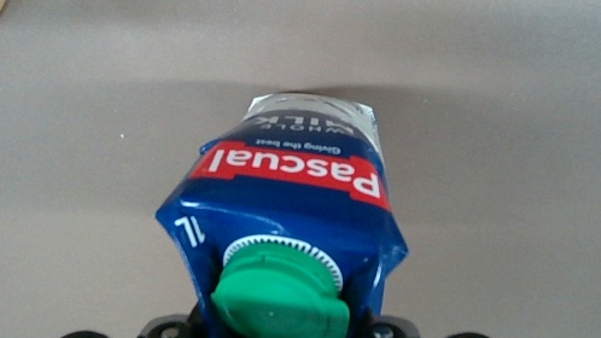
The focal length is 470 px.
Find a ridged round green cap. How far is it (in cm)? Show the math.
Location: (275, 295)
Opposite edges: (223, 269), (345, 330)
Size in pixels = sqrt((345 - 223)**2 + (330 - 269)**2) = 136 px
Real size ~ 3.4 cm
Depth = focal length * real size / size in pixels = 470 * 3.4 / 136 = 11.8 cm
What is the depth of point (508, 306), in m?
0.360
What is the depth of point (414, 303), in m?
0.361
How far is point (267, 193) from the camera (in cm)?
12.2
